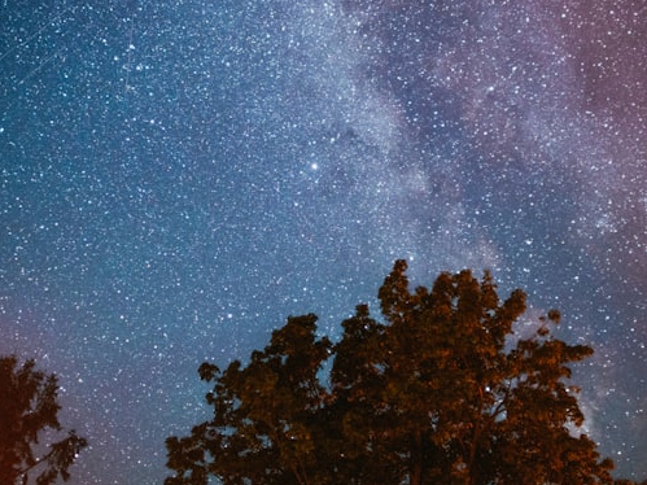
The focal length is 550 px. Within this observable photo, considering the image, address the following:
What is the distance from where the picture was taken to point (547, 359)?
15475 mm

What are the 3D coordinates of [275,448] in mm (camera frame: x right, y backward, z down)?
(-1396, -16490, 5931)

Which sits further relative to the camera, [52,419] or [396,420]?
[52,419]

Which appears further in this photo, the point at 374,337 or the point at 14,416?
the point at 14,416

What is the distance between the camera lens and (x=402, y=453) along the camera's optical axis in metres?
17.1

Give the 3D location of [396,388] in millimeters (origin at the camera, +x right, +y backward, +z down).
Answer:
(1879, -15105, 3886)

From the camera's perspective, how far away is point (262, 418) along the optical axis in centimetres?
1542

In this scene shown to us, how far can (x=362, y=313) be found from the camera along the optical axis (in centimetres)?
1810

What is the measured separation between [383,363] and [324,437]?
2.68 metres

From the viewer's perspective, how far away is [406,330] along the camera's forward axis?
1617 cm

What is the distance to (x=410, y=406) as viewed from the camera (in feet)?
49.8

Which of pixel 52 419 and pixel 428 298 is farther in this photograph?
pixel 52 419

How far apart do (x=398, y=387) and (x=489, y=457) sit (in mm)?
4244

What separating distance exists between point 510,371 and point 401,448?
13.4 ft

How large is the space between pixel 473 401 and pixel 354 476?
14.2 feet

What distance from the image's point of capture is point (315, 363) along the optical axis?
1785 centimetres

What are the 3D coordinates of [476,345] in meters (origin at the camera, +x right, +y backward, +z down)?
(4.06, -15.35, 2.82)

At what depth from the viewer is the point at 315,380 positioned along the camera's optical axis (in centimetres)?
1792

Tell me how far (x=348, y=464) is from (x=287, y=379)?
2983 mm

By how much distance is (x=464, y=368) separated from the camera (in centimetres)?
1538

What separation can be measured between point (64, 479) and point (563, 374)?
20.3 metres
